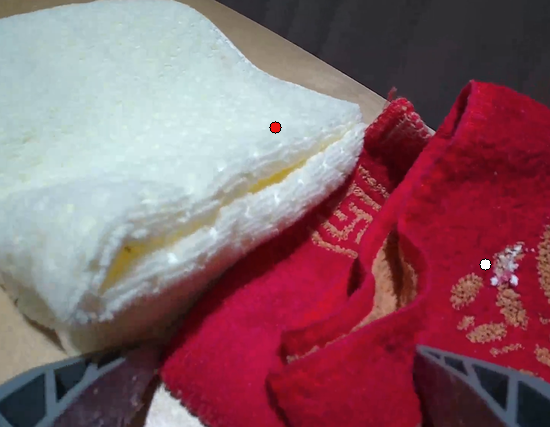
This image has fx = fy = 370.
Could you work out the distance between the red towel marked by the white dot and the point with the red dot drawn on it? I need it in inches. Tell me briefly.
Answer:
About 3.7 inches apart.
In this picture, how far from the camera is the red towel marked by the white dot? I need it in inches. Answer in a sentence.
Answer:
It's roughly 5.0 inches from the lens.
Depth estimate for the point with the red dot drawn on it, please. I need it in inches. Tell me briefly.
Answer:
5.9 inches.
